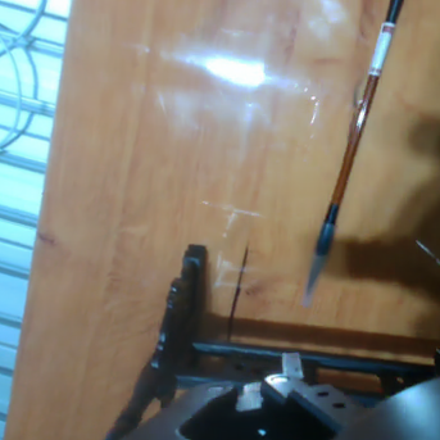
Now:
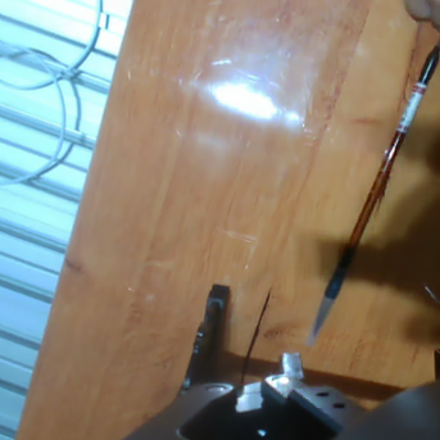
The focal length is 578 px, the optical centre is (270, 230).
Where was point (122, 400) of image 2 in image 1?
[109, 372]
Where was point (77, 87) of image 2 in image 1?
[32, 54]
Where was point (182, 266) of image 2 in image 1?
[156, 229]
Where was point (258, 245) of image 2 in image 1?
[230, 200]
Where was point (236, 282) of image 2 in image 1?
[212, 241]
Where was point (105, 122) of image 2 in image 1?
[62, 88]
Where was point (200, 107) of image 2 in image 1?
[157, 62]
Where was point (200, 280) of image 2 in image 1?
[176, 242]
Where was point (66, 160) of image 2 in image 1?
[27, 131]
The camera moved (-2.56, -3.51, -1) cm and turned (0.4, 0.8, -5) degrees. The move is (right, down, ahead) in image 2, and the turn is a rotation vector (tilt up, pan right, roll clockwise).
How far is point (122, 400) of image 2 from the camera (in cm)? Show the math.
Match in image 1: (109, 372)
Lens distortion: small
Corrected for the turn = (109, 372) rotated by (-0.4, -0.8, 5) degrees = (88, 362)
Disparity in y = 362 − 400 = -38 px
Pixels from centre = 362 − 230 = 132 px
Depth = (focal length × move down − pixels from centre × move ahead) ÷ disparity = (578 × (-3.51) − 132 × (-1)) ÷ (-38) = (-2028.78 − (-132)) ÷ (-38) = -1896.78 ÷ (-38) = 49.9 cm
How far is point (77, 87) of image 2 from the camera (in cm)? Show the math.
Match in image 1: (32, 54)
Lens distortion: small
Corrected for the turn = (32, 54) rotated by (-0.4, -0.8, 5) degrees = (39, 37)
Disparity in y = 37 − 87 = -50 px
Pixels from centre = 37 − 230 = -193 px
Depth = (focal length × move down − pixels from centre × move ahead) ÷ disparity = (578 × (-3.51) − (-193) × (-1)) ÷ (-50) = (-2028.78 − 193) ÷ (-50) = -2221.78 ÷ (-50) = 44.4 cm
